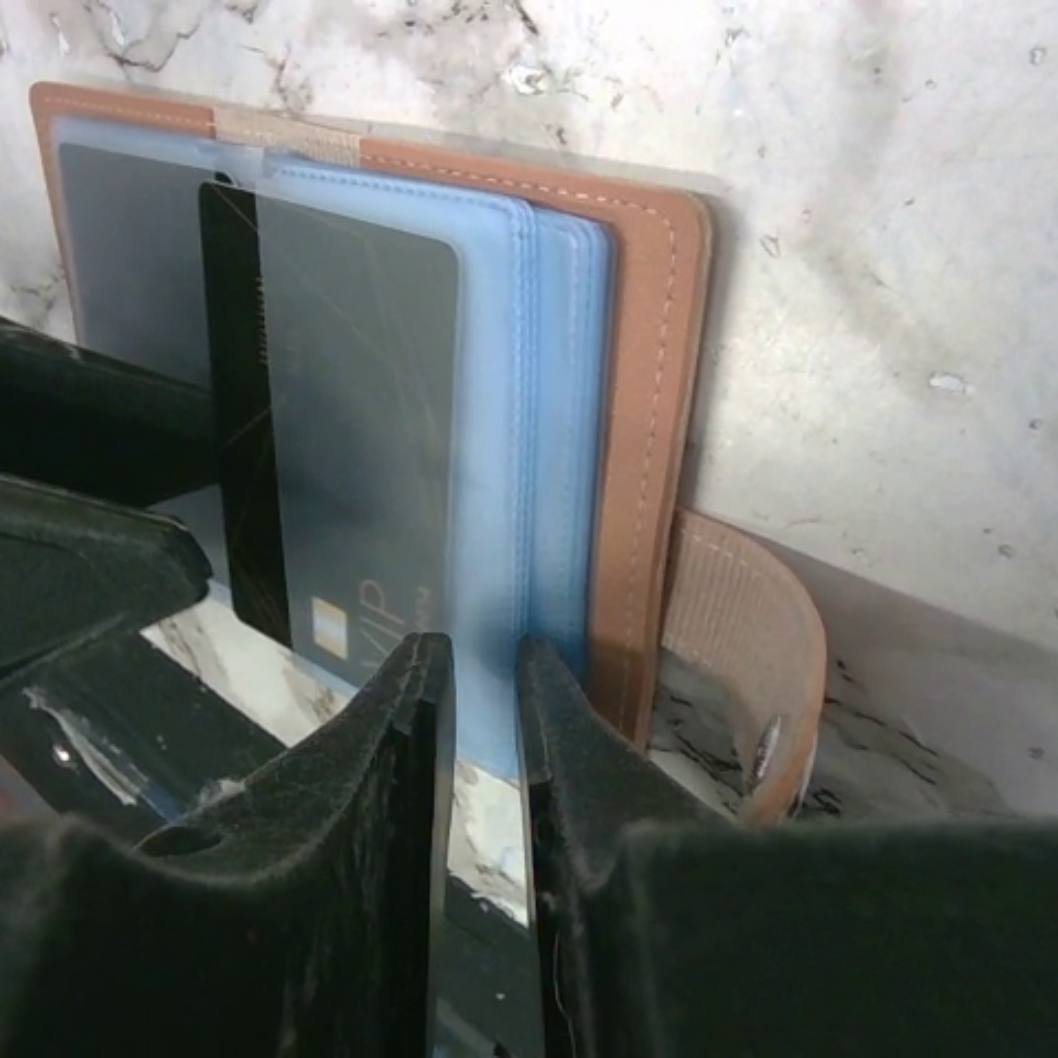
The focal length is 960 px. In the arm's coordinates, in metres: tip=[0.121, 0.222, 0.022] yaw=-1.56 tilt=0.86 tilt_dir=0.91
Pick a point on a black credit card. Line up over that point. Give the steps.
Black credit card: at (333, 287)
Spot straight below the gripper: (496, 649)
Error right in the image ≈ -0.029 m
Error up in the image ≈ 0.054 m
Image right, in the arm's axes = (cos(yaw), sin(yaw)) = (cos(-1.56), sin(-1.56)) = (0.011, -1.000)
Image up, in the arm's axes = (-sin(yaw), cos(yaw)) = (1.000, 0.011)
Move = error right × image right + error up × image up = -0.029 × (0.011, -1.000) + 0.054 × (1.000, 0.011) = (0.054, 0.030) m
Target = tip + move = (0.121, 0.222) + (0.054, 0.030) = (0.175, 0.252) m
Distance to move = √(0.054² + 0.030²) = 0.062 m
Lined up before the move (within 0.02 m)? 0.062 ≥ 0.02, so no
